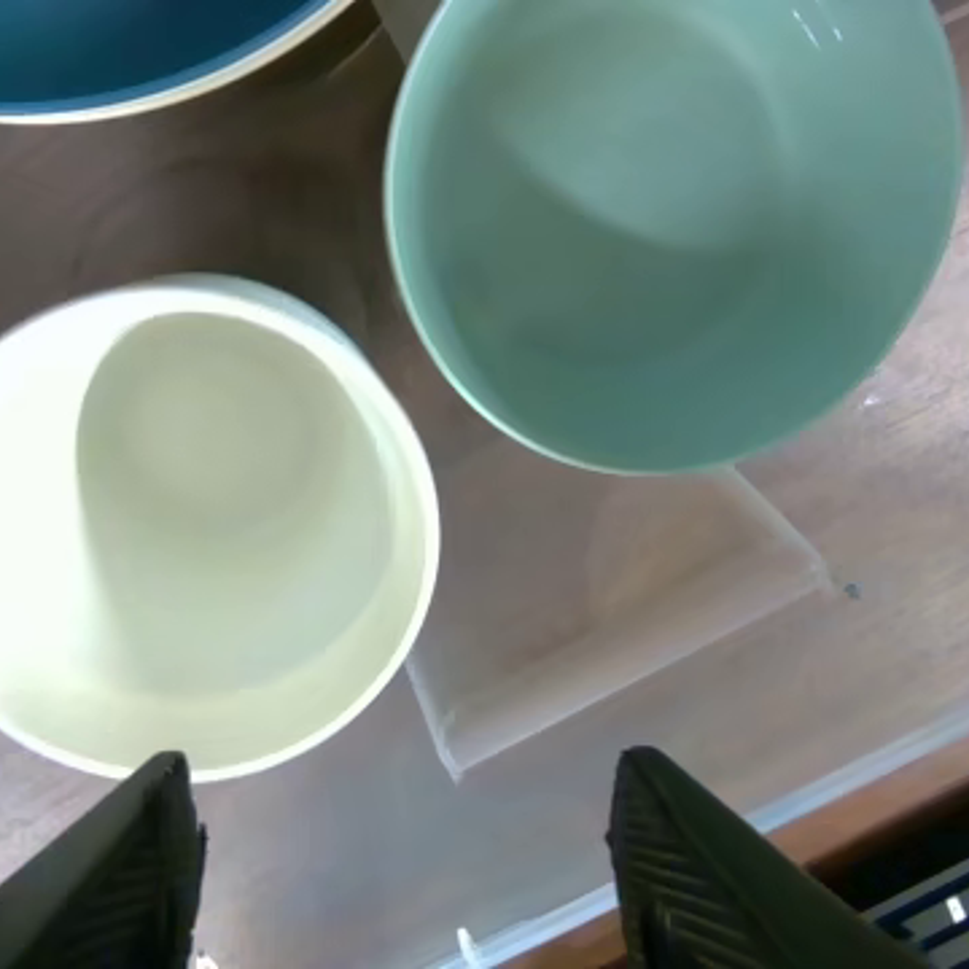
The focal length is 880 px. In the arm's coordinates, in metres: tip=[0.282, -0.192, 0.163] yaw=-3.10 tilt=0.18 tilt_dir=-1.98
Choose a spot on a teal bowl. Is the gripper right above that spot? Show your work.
Teal bowl: pixel (676, 160)
Spot straight below the gripper: (365, 432)
Gap right in the image ≈ 0.086 m
Gap up in the image ≈ 0.077 m
Image right, in the arm's axes = (cos(yaw), sin(yaw)) = (cos(-3.10), sin(-3.10)) = (-0.999, -0.042)
Image up, in the arm's axes = (-sin(yaw), cos(yaw)) = (0.042, -0.999)
Move = gap right × image right + gap up × image up = 0.086 × (-0.999, -0.042) + 0.077 × (0.042, -0.999) = (-0.083, -0.081) m
New position = tip + move = (0.282, -0.192) + (-0.083, -0.081) = (0.199, -0.273) m
Distance to move = √((-0.083)² + (-0.081)²) = 0.116 m
Lined up (within 0.02 m)? 0.116 ≥ 0.02, so no
